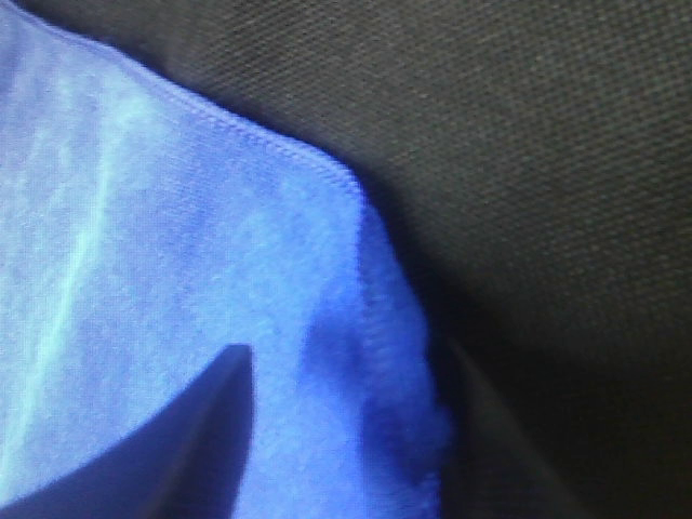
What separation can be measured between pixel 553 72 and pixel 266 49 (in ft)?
0.21

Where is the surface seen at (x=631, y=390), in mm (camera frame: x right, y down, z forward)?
(52, 27, 100)

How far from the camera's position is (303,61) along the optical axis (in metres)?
0.12

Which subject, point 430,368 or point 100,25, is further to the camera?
point 100,25

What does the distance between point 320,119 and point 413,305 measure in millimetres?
46

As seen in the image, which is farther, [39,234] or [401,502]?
[39,234]

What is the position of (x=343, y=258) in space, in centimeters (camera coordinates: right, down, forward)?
(-0.1, 0.4, 12.3)

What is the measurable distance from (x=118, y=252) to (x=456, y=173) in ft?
0.32

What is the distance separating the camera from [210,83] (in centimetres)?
13.5

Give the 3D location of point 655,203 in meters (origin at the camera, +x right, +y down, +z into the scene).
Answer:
(0.053, -0.006, 0.094)

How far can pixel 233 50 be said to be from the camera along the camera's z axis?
0.429 feet

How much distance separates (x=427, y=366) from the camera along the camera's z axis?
0.11 metres

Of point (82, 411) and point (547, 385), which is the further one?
point (82, 411)

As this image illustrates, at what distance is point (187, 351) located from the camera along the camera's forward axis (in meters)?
0.14

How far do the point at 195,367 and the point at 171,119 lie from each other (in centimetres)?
6.5

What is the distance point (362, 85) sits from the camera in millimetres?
117

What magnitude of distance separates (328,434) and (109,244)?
3.17 inches

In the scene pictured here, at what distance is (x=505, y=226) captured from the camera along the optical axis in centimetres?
10.6

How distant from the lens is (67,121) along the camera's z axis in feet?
0.51

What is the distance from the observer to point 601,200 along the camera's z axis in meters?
0.10

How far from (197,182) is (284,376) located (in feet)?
0.18
